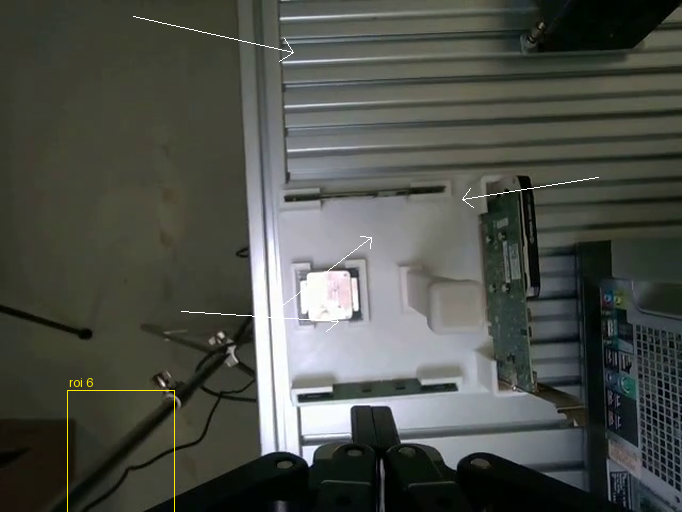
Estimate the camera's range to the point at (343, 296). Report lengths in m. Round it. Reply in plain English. 0.36 m, roughly.
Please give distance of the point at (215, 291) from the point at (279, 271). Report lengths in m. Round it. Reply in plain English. ~0.91 m
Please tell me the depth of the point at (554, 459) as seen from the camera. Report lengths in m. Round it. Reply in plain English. It's 0.38 m away.
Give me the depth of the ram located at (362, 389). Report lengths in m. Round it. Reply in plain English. It's roughly 0.36 m from the lens.
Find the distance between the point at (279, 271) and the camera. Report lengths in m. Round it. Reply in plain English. About 0.38 m from the camera.
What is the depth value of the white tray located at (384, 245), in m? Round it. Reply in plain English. Around 0.37 m.
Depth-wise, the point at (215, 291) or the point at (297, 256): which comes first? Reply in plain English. Looks like the point at (297, 256).
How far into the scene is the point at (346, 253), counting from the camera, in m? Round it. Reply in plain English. I'd estimate 0.37 m.
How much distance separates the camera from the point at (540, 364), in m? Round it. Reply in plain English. Close to 0.38 m.
